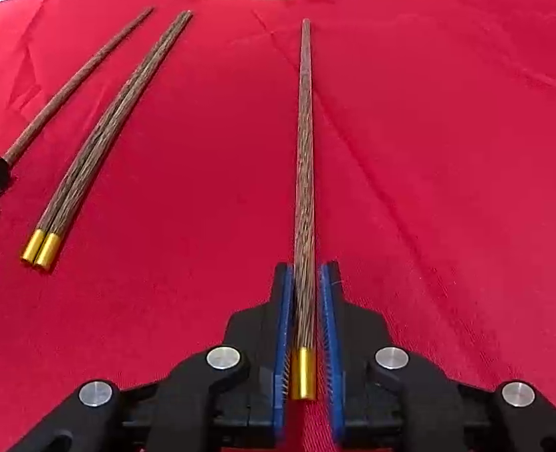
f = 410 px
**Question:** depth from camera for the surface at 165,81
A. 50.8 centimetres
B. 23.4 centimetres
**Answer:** B.

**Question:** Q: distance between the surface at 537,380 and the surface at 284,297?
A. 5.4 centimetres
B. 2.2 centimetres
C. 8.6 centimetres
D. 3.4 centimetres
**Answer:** C.

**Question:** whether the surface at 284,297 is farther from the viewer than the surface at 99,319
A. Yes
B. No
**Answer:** B.

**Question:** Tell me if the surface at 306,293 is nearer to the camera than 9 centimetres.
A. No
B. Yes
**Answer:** A.

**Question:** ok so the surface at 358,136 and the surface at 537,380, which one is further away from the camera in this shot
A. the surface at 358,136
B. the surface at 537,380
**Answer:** A.

